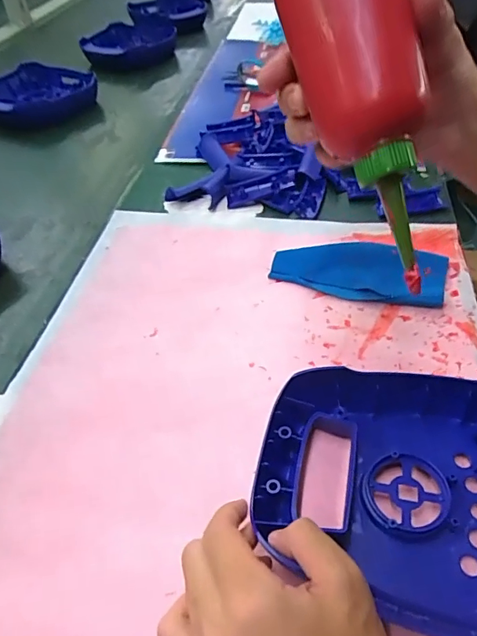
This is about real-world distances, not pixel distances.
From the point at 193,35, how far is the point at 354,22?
0.969 m

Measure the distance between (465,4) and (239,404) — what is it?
1.085 meters

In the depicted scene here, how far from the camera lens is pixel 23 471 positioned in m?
0.312

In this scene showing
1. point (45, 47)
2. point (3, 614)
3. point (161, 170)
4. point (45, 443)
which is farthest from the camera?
point (45, 47)

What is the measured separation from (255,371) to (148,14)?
1.020 m

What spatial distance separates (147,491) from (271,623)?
0.456ft

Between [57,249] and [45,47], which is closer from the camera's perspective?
[57,249]

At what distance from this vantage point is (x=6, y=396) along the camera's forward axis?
368 millimetres

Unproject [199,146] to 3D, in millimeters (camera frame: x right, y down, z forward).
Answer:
(-52, -232, 637)

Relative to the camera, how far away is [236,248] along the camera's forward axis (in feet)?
1.632

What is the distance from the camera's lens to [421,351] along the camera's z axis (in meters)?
0.382

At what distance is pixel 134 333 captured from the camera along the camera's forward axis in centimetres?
41.6

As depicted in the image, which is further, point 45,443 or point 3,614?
point 45,443

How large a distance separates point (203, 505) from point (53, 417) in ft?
0.441

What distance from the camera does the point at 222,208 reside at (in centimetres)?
55.2

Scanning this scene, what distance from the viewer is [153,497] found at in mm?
298

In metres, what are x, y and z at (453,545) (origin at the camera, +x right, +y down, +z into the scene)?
(0.133, 0.141, 0.263)

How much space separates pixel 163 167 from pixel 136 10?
2.103 ft

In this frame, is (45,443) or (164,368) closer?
(45,443)

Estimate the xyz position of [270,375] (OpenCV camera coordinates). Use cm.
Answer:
(2.7, 4.9, 37.4)

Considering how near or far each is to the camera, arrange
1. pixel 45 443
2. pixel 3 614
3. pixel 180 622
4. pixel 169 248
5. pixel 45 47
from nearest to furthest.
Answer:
pixel 180 622 < pixel 3 614 < pixel 45 443 < pixel 169 248 < pixel 45 47

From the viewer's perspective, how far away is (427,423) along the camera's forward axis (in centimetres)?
33.0

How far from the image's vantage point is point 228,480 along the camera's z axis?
306mm
